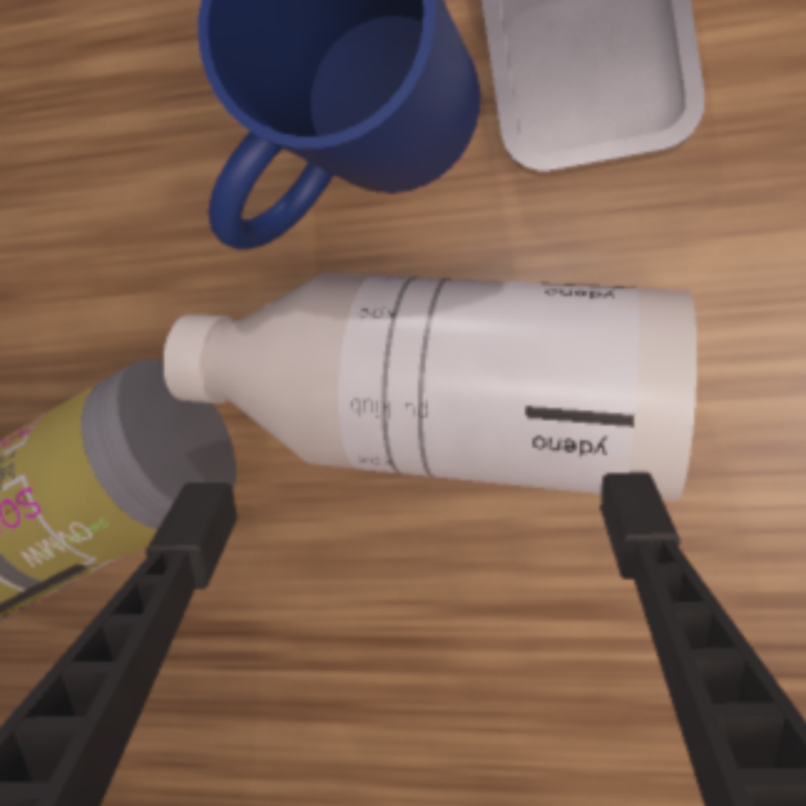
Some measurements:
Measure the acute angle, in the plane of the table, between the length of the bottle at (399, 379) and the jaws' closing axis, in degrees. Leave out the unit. 5
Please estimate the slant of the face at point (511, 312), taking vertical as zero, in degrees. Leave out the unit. 44
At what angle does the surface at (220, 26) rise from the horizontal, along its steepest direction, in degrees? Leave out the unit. 89
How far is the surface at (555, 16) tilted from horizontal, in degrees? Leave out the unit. 0
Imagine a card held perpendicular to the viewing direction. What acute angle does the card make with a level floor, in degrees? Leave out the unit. 17
